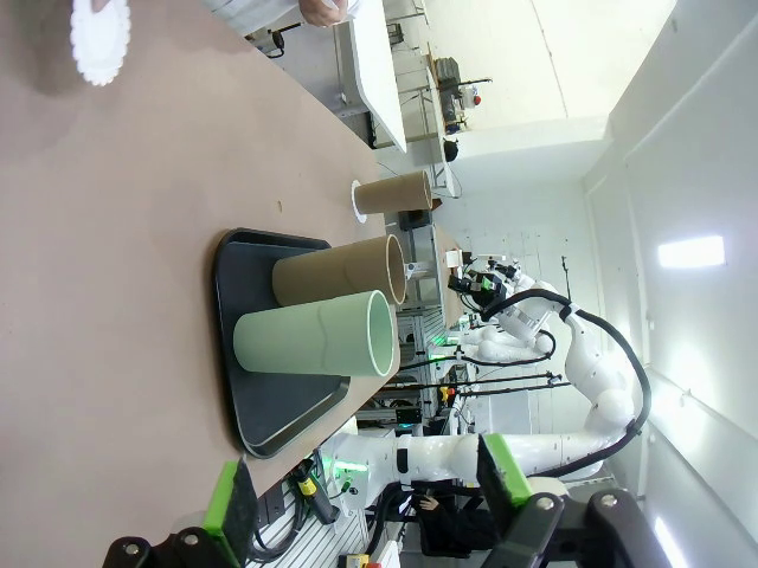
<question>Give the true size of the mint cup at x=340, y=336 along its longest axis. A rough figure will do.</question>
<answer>17 cm</answer>
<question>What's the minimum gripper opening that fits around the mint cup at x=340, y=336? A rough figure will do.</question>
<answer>7 cm</answer>
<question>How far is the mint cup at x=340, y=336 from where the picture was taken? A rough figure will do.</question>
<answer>39 cm</answer>
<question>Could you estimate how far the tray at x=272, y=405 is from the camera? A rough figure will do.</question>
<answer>52 cm</answer>
